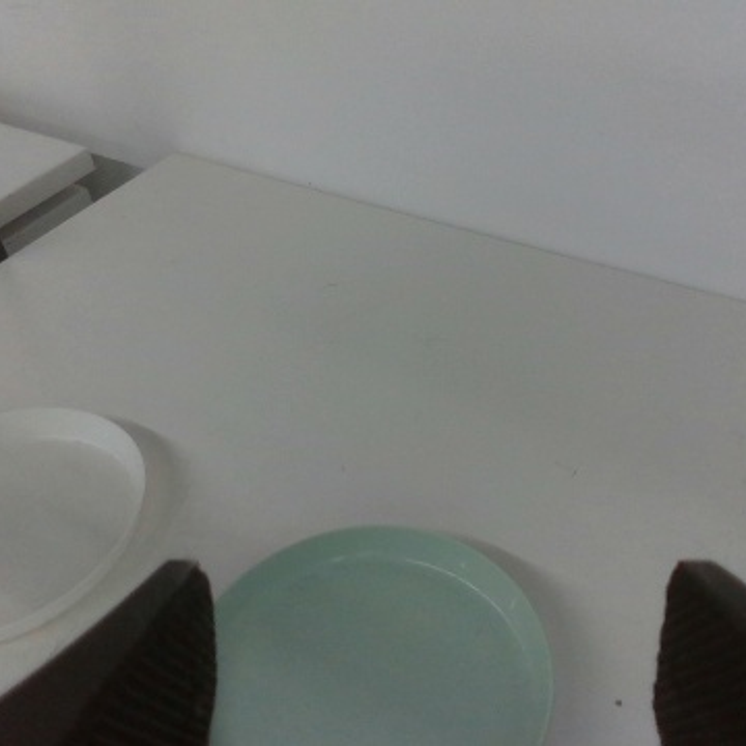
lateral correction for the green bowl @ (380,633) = Left
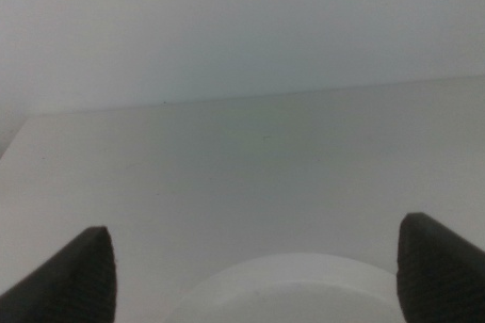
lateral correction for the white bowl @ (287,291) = Right
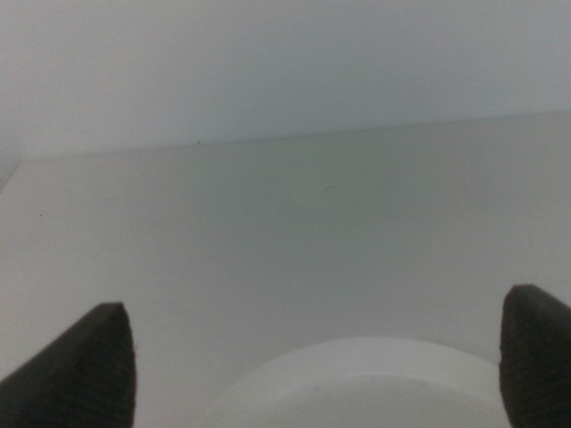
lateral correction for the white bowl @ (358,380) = Right
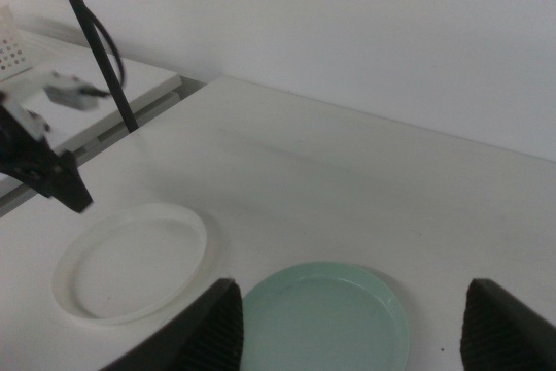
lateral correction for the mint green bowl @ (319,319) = Left
